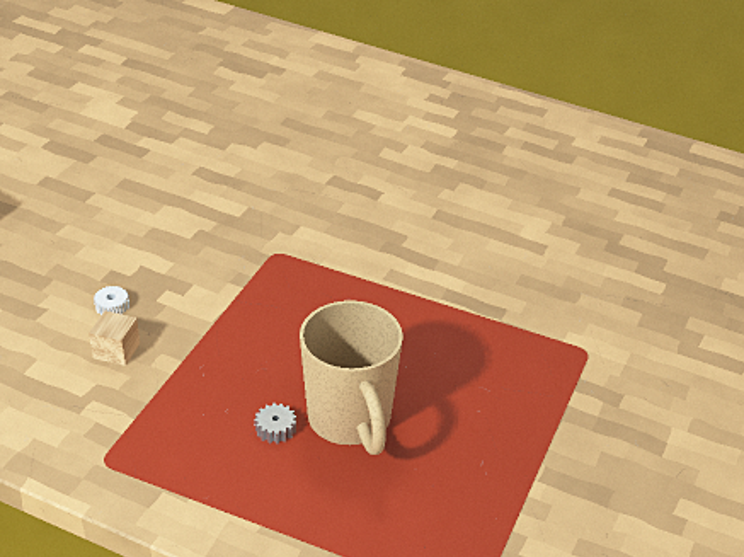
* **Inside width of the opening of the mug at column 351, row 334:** 73 millimetres
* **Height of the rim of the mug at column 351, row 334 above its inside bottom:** 83 millimetres
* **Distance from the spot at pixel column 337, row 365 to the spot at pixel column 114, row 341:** 184 millimetres
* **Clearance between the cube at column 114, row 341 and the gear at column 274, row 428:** 129 millimetres
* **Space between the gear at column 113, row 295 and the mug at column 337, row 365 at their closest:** 194 millimetres
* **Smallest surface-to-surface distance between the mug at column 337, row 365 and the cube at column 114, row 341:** 158 millimetres
